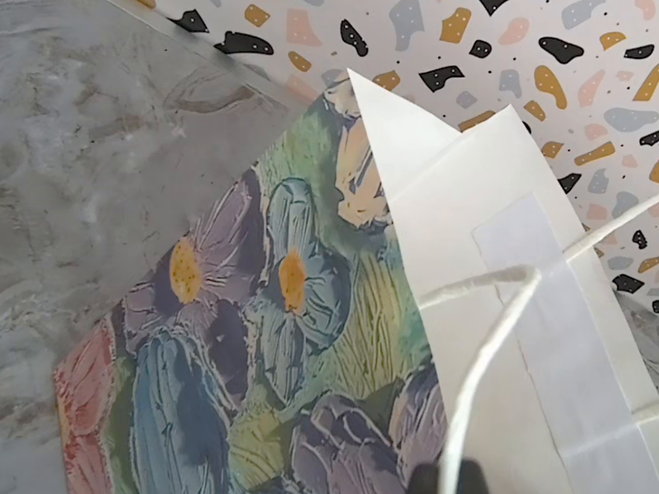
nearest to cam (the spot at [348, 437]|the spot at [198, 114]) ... the spot at [348, 437]
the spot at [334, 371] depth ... 19.4cm
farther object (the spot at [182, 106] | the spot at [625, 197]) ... the spot at [625, 197]
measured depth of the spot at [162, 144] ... 48.3cm
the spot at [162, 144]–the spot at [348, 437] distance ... 35.0cm
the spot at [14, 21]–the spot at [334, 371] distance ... 39.6cm
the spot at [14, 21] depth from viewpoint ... 45.8cm
